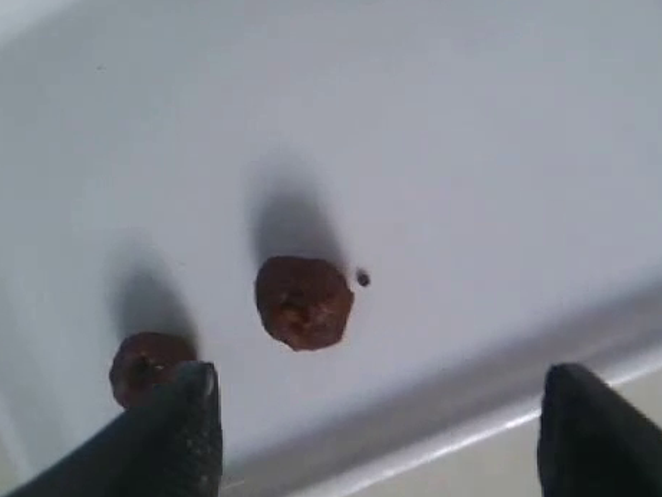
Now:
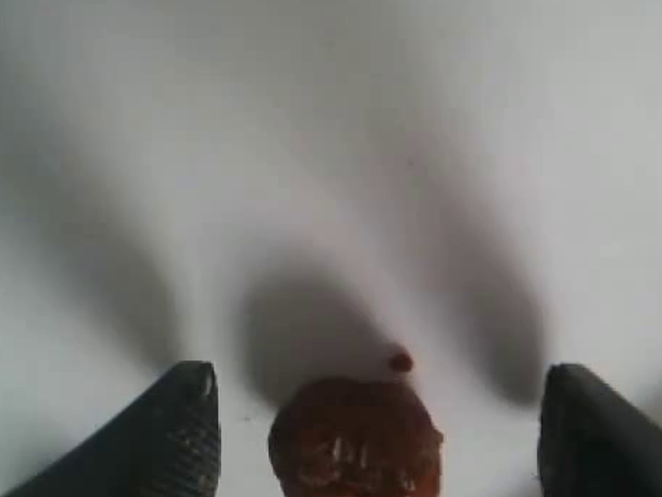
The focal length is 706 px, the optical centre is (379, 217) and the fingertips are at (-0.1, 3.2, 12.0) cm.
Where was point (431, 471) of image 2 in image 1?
[340, 296]
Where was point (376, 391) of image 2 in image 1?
[317, 262]
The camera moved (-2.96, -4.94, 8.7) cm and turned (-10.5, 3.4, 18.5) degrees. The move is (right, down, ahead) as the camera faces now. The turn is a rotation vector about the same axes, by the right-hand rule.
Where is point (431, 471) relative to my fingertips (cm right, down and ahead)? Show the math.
Match in image 1: (340, 296)
Lens distortion: small
Without the rotation = (340, 296) rotated by (10.5, -3.4, -18.5) degrees = (305, 183)
Disparity in y = 183 - 471 = -288 px
Pixels from centre = 183 - 217 = -34 px
Depth = (focal length * move down - pixels from centre * move ahead) / disparity = (706 * (-4.94) - (-34) * 8.7) / (-288) = (-3487.64 - (-295.8)) / (-288) = -3191.84 / (-288) = 11.1 cm
Right of the camera = (x - centre x) * depth / focal length = (431 - 379) * 11.1 / 706 = 0.8 cm
Down from the camera = (y - centre y) * depth / focal length = (471 - 217) * 11.1 / 706 = 4.0 cm
Offset = (right, down, depth) - fingertips = (0.8, 4.0, 11.1) - (-0.1, 3.2, 12.0) = (0.9, 0.8, -0.9) cm
Would the fingertips close on that exact spot? yes
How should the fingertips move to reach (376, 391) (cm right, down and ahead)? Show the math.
Match in image 1: (317, 262)
Lens distortion: small
Without the rotation = (317, 262) rotated by (10.5, -3.4, -18.5) degrees = (272, 159)
Disparity in y = 159 - 391 = -232 px
Pixels from centre = 159 - 217 = -58 px
Depth = (focal length * move down - pixels from centre * move ahead) / disparity = (706 * (-4.94) - (-58) * 8.7) / (-232) = (-3487.64 - (-504.6)) / (-232) = -2983.04 / (-232) = 12.9 cm
Right of the camera = (x - centre x) * depth / focal length = (376 - 379) * 12.9 / 706 = -0.1 cm
Down from the camera = (y - centre y) * depth / focal length = (391 - 217) * 12.9 / 706 = 3.2 cm
Offset = (right, down, depth) - fingertips = (-0.1, 3.2, 12.9) - (-0.1, 3.2, 12.0) = (0.0, 0.0, 0.9) cm
Would the fingertips close on that exact spot? maybe
